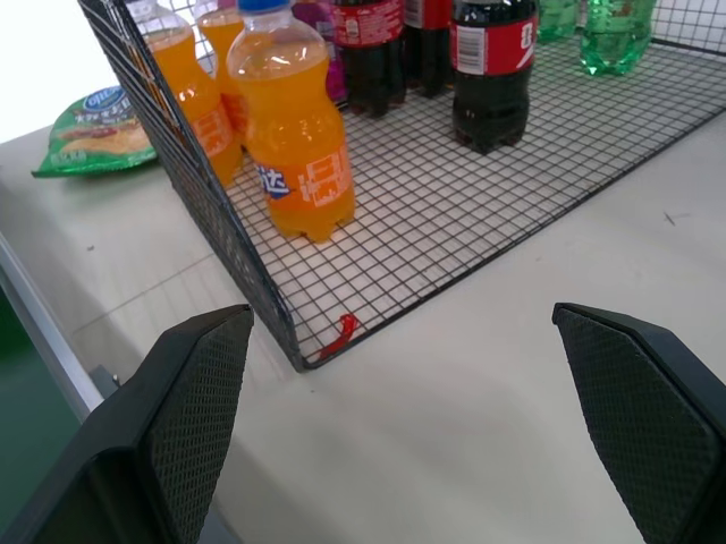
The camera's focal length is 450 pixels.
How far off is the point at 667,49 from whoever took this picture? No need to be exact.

I'd estimate 45 centimetres.

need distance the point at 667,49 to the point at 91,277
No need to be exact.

The distance is about 58 centimetres.

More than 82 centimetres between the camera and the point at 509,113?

No.

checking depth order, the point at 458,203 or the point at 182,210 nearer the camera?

That would be the point at 458,203.

